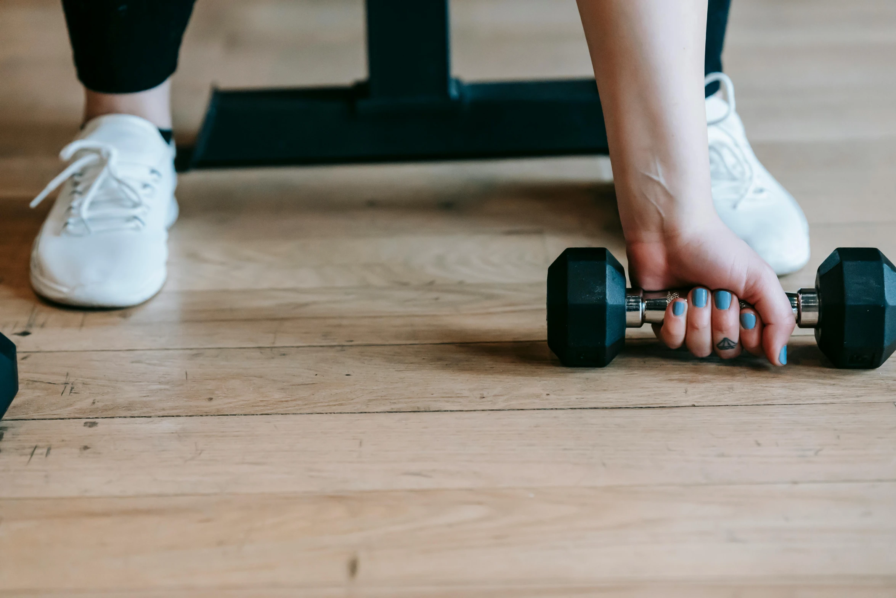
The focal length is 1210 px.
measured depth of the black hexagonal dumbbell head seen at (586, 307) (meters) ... 0.80
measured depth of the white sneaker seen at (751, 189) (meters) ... 0.98
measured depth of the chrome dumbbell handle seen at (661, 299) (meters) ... 0.82
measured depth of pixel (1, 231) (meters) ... 1.04
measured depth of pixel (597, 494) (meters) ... 0.74
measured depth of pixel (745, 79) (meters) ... 1.32
